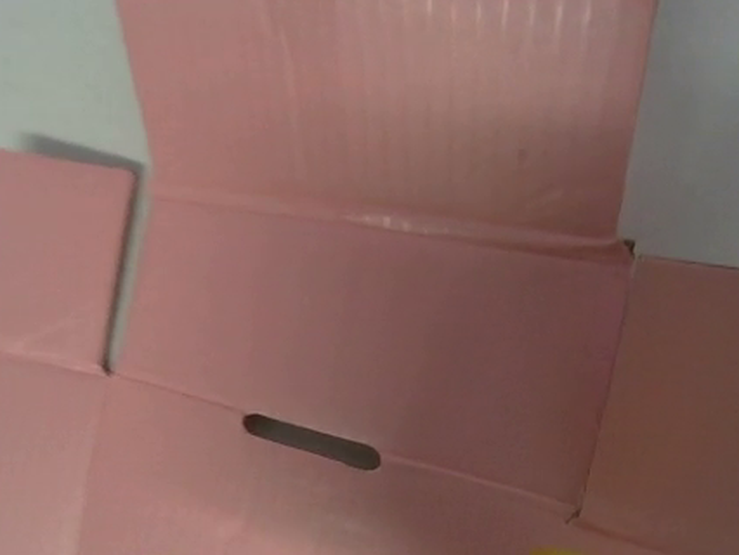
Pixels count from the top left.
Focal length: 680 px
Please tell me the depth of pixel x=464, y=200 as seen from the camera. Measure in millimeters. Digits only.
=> 127
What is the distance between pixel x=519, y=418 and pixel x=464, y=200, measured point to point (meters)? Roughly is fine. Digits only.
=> 0.04
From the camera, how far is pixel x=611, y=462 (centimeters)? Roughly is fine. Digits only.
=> 12
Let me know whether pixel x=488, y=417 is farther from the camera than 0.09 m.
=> Yes
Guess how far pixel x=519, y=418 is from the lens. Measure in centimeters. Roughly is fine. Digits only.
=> 12
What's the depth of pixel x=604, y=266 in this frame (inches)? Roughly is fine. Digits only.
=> 5
